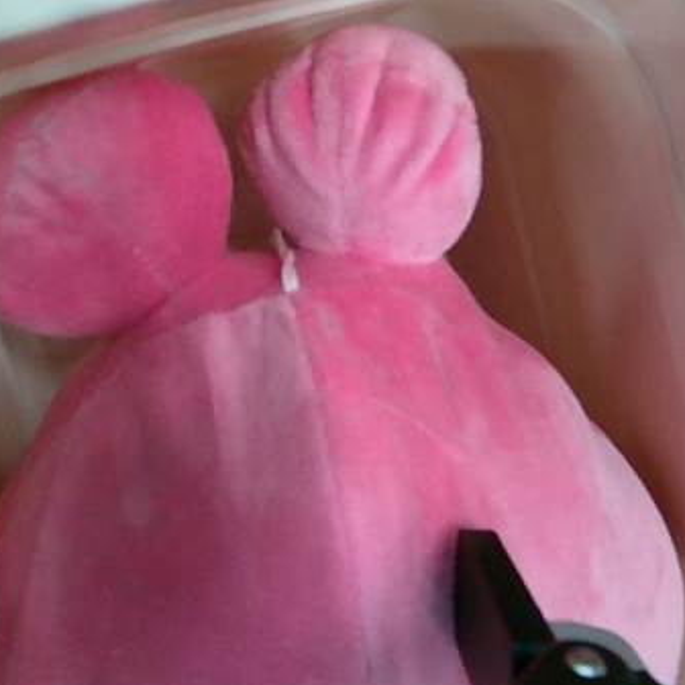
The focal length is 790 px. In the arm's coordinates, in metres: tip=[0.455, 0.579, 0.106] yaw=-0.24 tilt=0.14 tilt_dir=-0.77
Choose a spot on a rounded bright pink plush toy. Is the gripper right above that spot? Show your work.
Rounded bright pink plush toy: at (241, 494)
Going straight down, the gripper lands at: (232, 549)
Offset right in the image ≈ 0.001 m
Offset up in the image ≈ 0.021 m
Image right, in the arm's axes = (cos(yaw), sin(yaw)) = (cos(-0.24), sin(-0.24)) = (0.971, -0.238)
Image up, in the arm's axes = (-sin(yaw), cos(yaw)) = (0.238, 0.971)
Move = offset right × image right + offset up × image up = 0.001 × (0.971, -0.238) + 0.021 × (0.238, 0.971) = (0.006, 0.020) m
New position = tip + move = (0.455, 0.579) + (0.006, 0.020) = (0.461, 0.599) m
Distance to move = √(0.006² + 0.020²) = 0.021 m
Lined up (within 0.02 m)? 0.021 ≥ 0.02, so no
